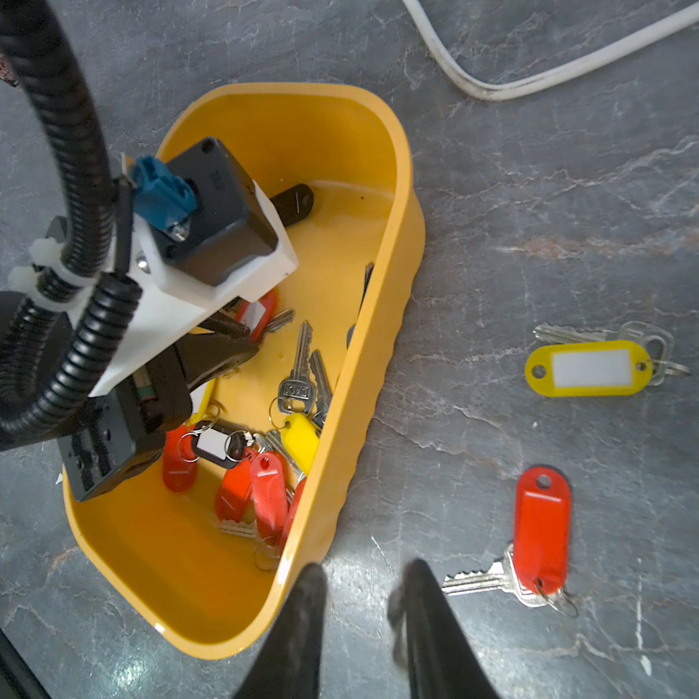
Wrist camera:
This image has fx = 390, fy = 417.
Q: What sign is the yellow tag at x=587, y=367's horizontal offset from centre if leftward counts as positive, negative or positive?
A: Negative.
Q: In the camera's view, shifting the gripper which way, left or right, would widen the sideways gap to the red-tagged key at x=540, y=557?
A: Left.
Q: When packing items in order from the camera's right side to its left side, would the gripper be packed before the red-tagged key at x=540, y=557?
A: No.
